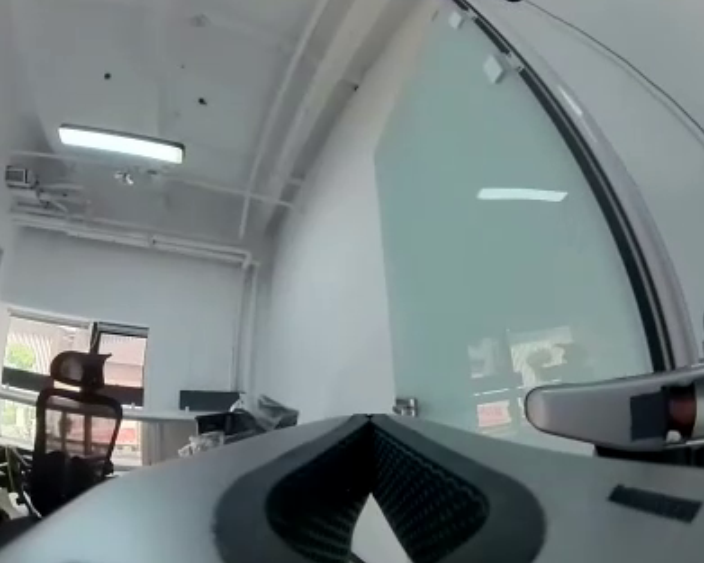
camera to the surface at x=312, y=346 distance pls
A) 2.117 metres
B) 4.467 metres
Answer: A)
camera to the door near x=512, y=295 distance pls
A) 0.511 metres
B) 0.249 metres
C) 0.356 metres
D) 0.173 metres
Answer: A)
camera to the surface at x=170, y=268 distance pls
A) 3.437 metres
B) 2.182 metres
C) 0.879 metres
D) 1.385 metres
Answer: A)
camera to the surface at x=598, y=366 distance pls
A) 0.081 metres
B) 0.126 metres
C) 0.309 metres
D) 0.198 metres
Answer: C)
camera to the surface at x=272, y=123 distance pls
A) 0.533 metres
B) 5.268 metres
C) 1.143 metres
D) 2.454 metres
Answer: D)
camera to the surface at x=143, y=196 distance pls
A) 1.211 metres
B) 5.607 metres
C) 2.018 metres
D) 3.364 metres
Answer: D)
